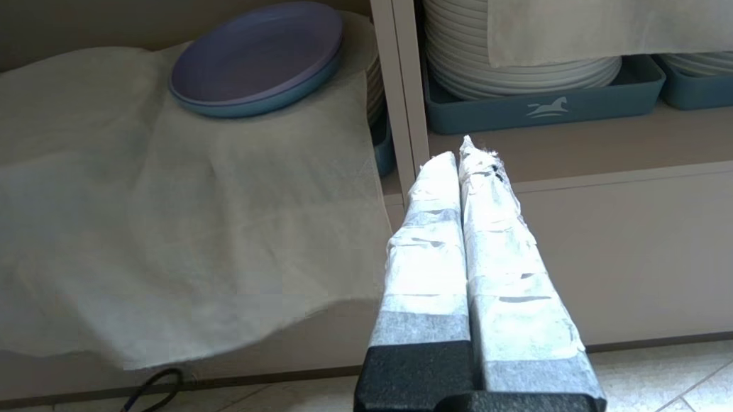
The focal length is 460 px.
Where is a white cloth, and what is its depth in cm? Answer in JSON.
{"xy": [174, 227], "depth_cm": 46.0}
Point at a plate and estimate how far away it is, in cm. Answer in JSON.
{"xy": [272, 47], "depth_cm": 52.9}
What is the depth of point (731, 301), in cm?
60.5
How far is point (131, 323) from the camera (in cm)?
51.4
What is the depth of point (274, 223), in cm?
46.2
